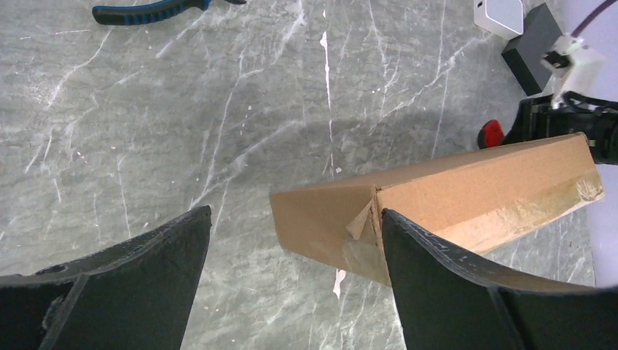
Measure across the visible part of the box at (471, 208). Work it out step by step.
Actual size ≈ 30.8 cm
Edges: (285, 249), (601, 181)
Apparent size = √((601 − 285)² + (249 − 181)²) = 323 px
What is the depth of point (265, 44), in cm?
35.9
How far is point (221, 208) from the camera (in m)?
0.321
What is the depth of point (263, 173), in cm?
34.4
